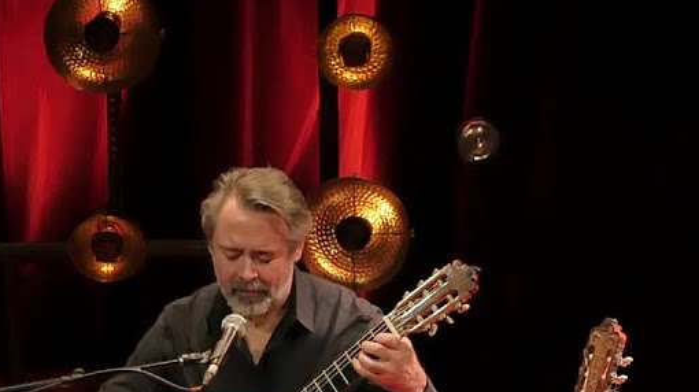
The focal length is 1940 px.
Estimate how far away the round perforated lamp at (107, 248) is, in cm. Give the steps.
Edge pixels: (67, 247), (147, 247)
True span ~ 28.2 cm
Span in the image = 147 - 67 = 80 px
Distance from the camera = focal length * true span / span in the image = 1940 * 28.2 / 80 = 683.9 cm
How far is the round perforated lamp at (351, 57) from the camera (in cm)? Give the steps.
Edge pixels: (355, 13), (355, 90)
True span ~ 26.4 cm
Span in the image = 90 - 13 = 77 px
Distance from the camera = focal length * true span / span in the image = 1940 * 26.4 / 77 = 665.1 cm
